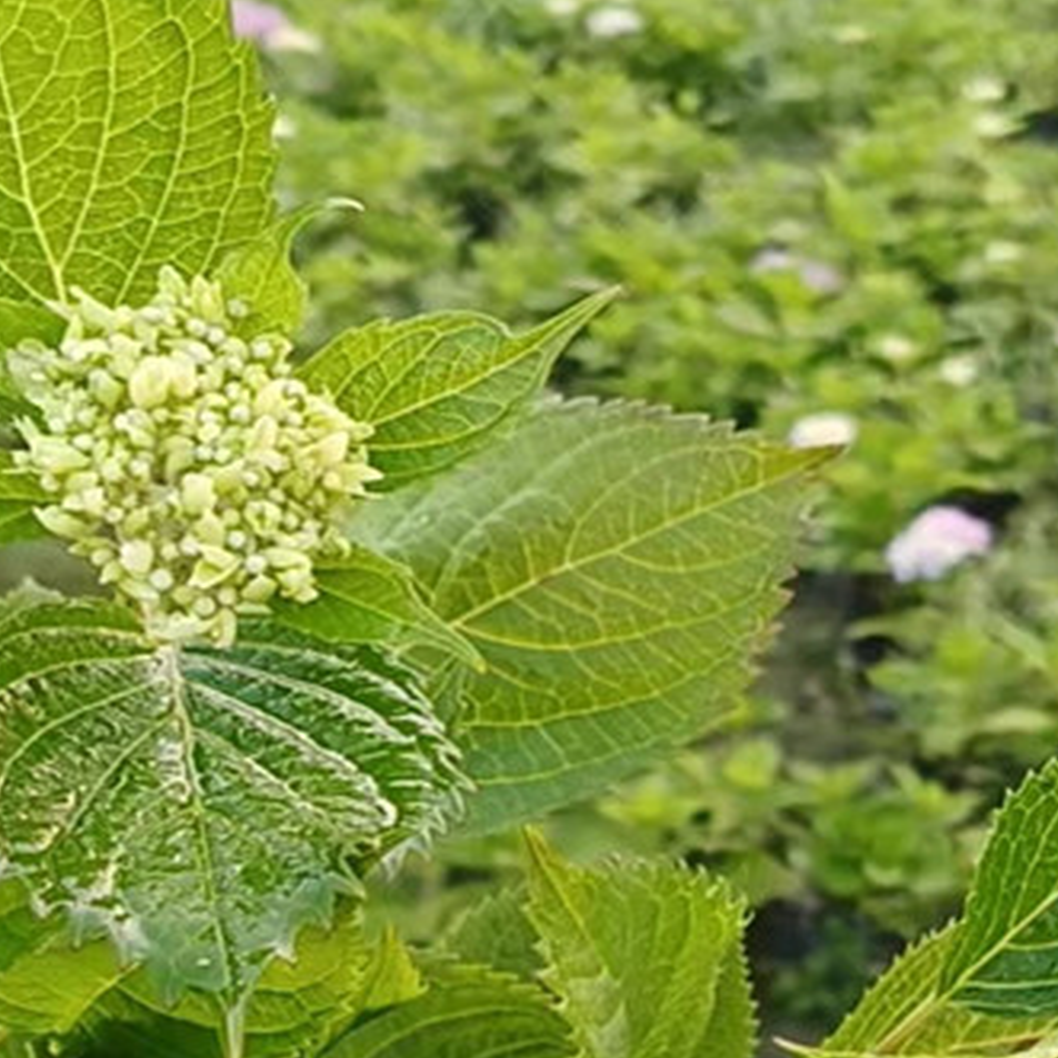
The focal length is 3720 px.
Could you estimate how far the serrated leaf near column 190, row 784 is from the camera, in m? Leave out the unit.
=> 0.638
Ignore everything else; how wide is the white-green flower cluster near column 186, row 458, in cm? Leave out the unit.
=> 6.4
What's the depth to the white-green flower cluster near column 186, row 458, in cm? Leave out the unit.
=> 63.6
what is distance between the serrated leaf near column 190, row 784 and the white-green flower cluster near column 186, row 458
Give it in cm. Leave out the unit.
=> 5.6
